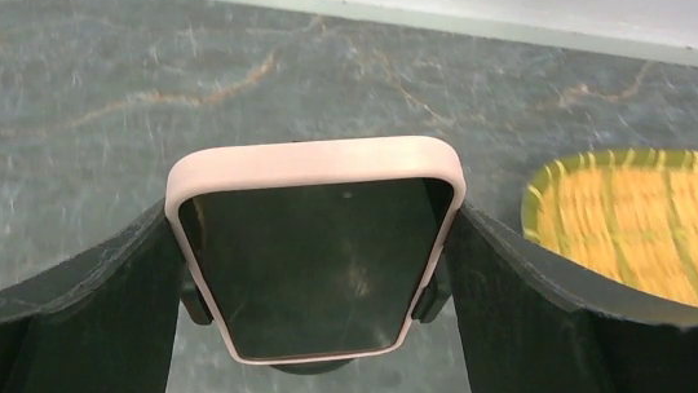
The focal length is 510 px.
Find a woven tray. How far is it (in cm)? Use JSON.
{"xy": [648, 219], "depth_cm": 37.0}
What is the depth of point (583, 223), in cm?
36.7
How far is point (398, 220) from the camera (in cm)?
12.7
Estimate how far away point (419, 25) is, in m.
0.473
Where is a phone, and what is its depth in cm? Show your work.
Location: (312, 239)
Edge pixels: (188, 259), (442, 244)
Size in the image = sqrt((442 - 188)^2 + (259 - 244)^2) = 254 px
Actual size ≈ 6.9 cm
Distance from the camera = focal length * actual size / size in the image = 510 * 6.9 / 254 = 13.9 cm
